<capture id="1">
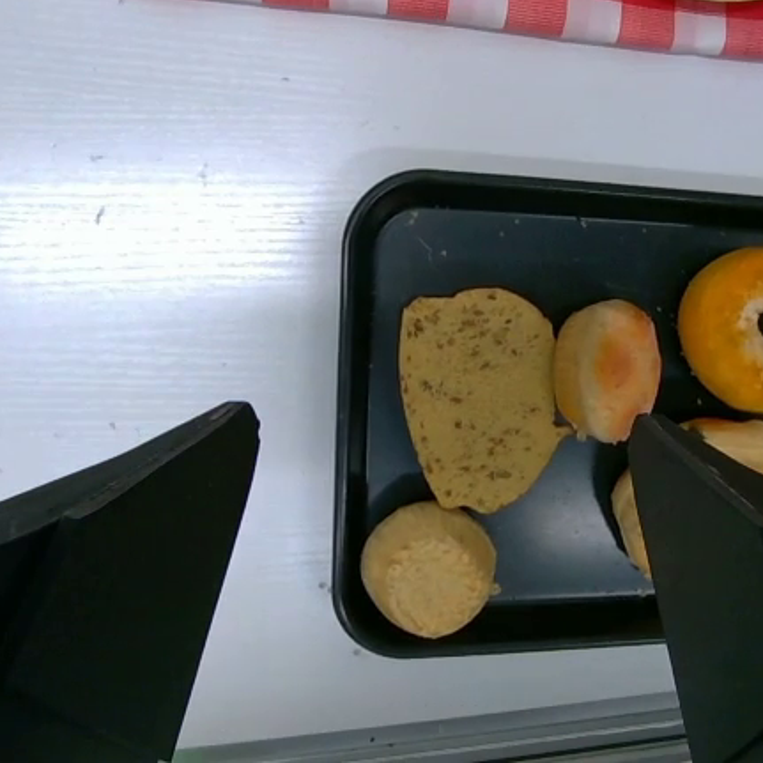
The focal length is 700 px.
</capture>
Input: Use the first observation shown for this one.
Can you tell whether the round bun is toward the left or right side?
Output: Right.
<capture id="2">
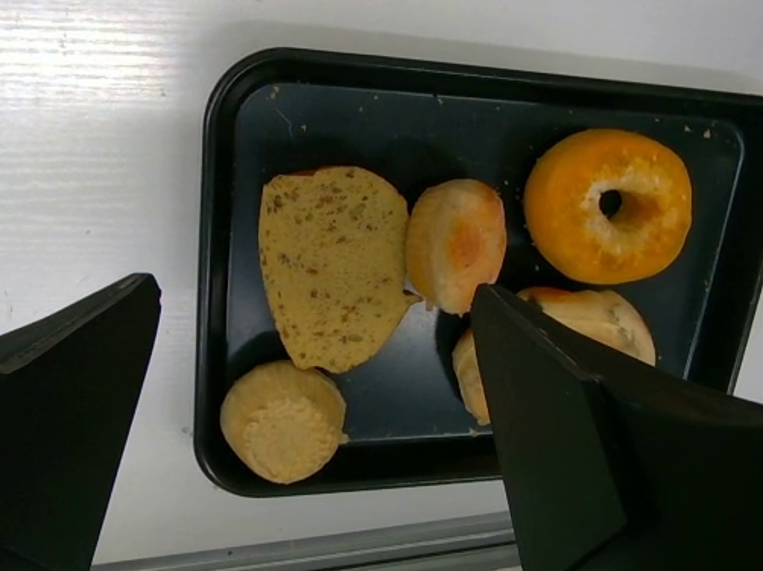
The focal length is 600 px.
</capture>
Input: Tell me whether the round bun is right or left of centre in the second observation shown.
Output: Right.
